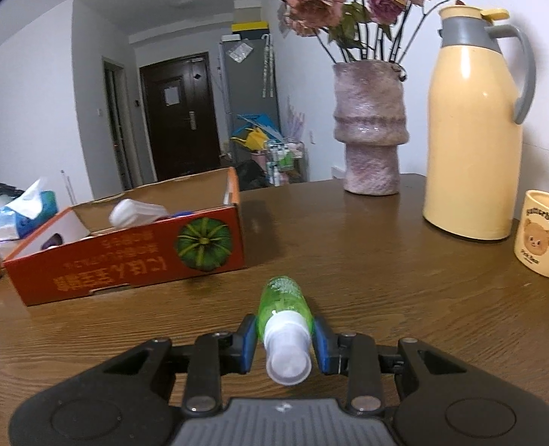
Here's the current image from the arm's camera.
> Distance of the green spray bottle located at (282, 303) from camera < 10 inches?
Yes.
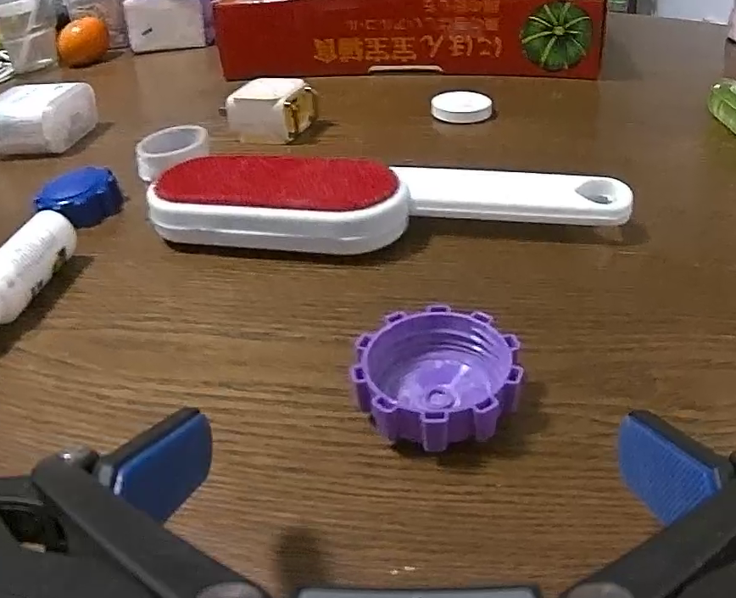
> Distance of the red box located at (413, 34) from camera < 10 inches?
No.
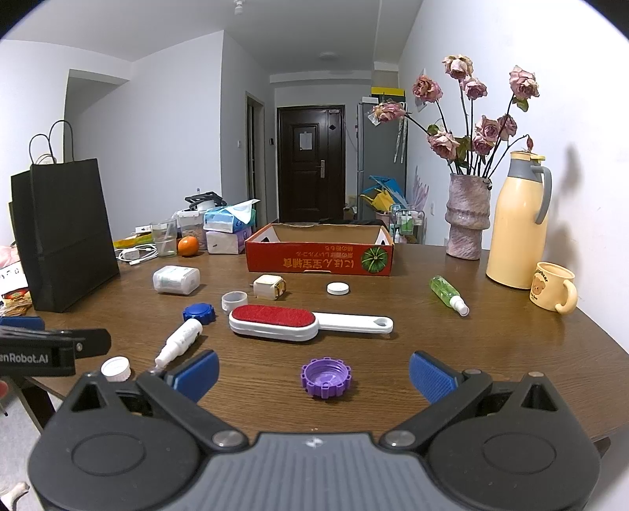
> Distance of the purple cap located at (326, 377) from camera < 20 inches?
Yes.
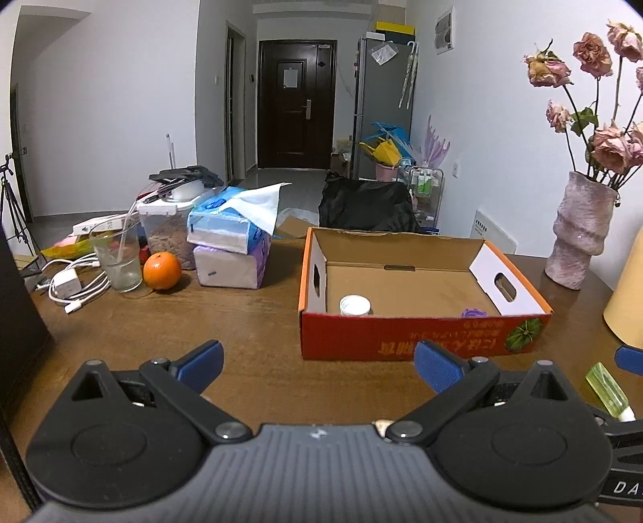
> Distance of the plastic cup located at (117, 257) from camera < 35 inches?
Yes.
